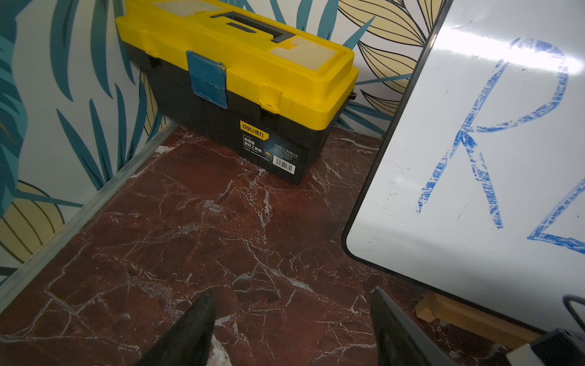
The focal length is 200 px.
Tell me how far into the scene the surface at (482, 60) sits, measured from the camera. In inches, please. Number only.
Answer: 6.5
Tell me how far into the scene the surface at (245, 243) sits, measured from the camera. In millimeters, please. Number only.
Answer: 289
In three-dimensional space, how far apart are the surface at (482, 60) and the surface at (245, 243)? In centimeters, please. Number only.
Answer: 30.6
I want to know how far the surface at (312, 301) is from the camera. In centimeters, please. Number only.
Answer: 25.9
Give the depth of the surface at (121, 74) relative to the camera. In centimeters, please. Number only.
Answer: 34.7
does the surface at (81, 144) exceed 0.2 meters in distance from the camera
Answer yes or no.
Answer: yes
